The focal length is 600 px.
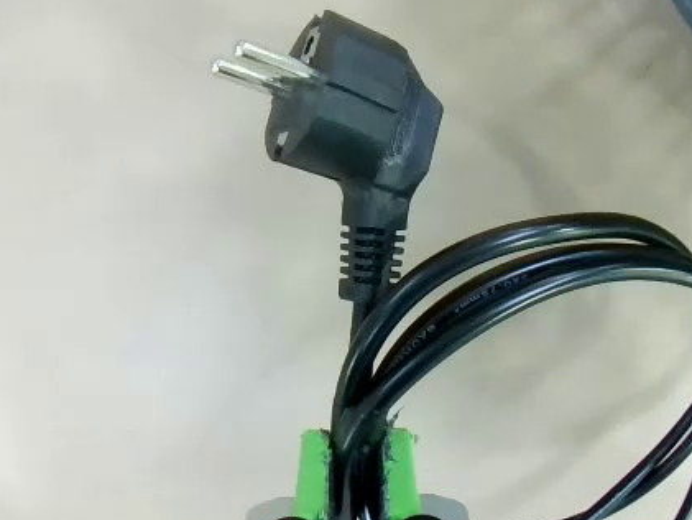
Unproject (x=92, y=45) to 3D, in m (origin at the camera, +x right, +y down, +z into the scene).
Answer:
(-0.099, -0.086, 0.210)

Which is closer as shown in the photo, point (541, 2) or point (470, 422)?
point (541, 2)

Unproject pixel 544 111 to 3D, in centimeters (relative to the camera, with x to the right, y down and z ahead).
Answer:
(7.7, -5.9, 21.8)

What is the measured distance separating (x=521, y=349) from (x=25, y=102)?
233 mm

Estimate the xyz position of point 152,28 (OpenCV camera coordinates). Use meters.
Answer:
(-0.074, -0.089, 0.209)

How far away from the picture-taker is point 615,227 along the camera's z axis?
137 millimetres

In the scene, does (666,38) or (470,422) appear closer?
(666,38)

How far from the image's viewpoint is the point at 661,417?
254 mm

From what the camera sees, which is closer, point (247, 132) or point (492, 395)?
point (247, 132)

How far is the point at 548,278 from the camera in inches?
5.18

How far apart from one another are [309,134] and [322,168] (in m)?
0.011

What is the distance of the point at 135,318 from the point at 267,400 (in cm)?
6.7

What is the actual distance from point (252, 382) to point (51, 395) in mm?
99

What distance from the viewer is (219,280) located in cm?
23.6

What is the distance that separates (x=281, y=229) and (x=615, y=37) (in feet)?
0.505

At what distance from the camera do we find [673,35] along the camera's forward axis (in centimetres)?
20.8

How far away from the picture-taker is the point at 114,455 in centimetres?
26.0

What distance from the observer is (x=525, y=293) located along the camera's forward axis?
131 mm

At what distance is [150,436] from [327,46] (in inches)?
8.01

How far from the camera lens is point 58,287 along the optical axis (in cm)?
23.7

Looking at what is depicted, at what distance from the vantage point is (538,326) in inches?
9.50
